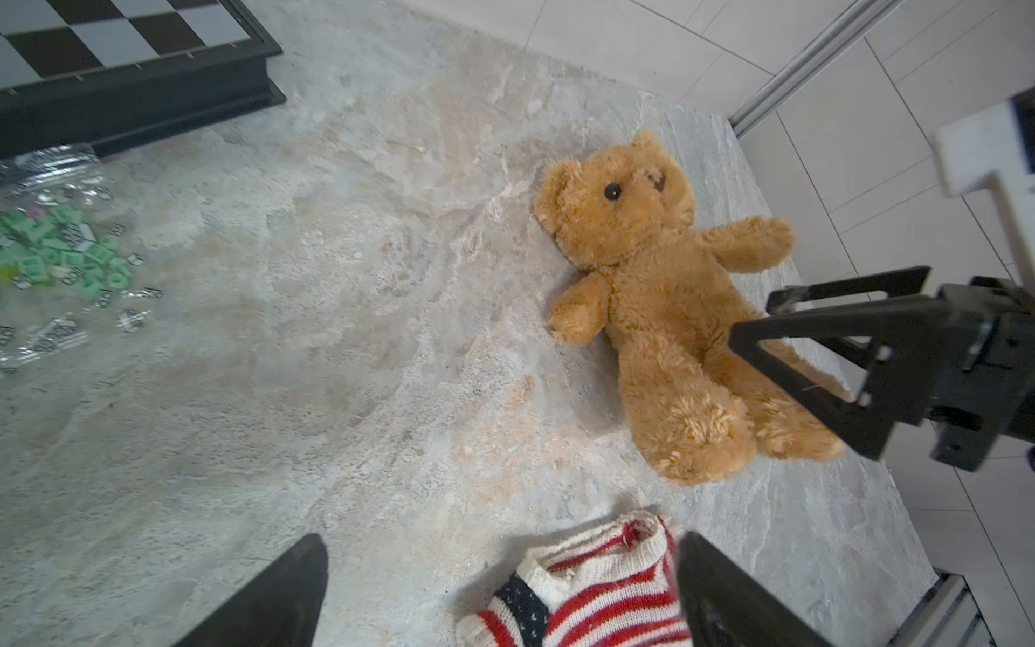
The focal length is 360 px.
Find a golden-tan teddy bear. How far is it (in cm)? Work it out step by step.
Pixel: (655, 293)
Edges: (638, 136), (718, 479)
Size in the image = sqrt((718 - 638)^2 + (479 - 136)^2) = 352 px
True size: about 28.1 cm
Depth = focal length * true size / size in the image = 360 * 28.1 / 352 = 28.7 cm
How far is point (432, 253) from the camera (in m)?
0.296
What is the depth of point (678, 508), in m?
0.323
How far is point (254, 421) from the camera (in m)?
0.209
